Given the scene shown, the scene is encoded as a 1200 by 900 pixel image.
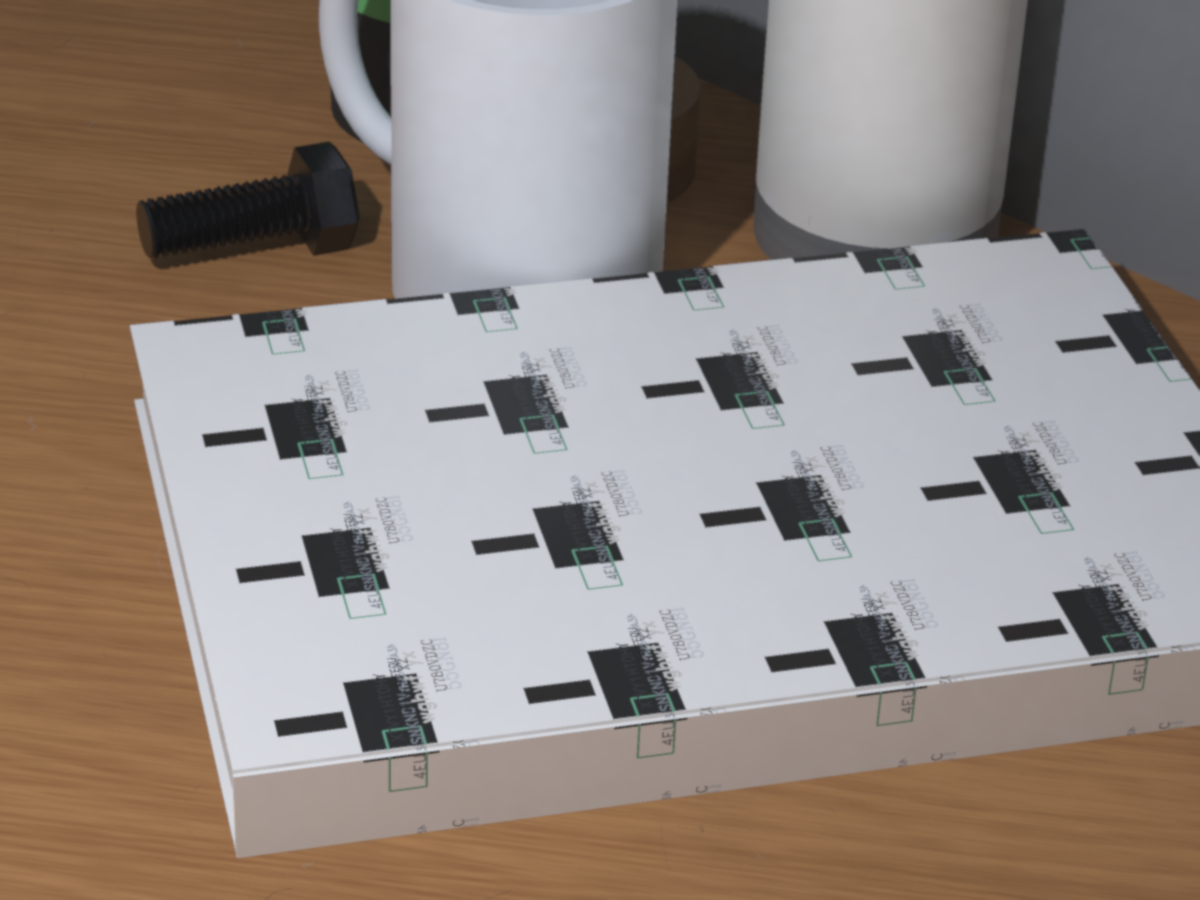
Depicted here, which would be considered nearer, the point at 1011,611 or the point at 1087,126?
the point at 1011,611

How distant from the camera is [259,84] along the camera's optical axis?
90.7cm

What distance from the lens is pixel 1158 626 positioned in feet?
2.23

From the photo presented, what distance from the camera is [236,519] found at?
69.8 centimetres

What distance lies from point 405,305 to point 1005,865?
0.707ft

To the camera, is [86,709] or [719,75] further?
[719,75]

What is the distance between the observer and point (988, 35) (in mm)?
789

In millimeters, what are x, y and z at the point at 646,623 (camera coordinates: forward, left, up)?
(673, -10, -37)

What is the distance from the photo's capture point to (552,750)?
64.6 cm

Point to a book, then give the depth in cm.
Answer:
(673, 532), 70.0 cm

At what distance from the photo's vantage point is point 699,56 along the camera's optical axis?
91.6 centimetres

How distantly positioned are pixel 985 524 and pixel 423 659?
0.13 m

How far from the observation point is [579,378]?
749mm

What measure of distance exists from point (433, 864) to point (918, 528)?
0.14m

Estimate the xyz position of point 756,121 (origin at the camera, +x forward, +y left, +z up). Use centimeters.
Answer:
(90.0, -4.4, 9.3)

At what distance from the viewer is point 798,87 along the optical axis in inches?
31.62

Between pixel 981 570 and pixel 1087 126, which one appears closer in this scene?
pixel 981 570

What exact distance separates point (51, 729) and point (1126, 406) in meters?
0.26
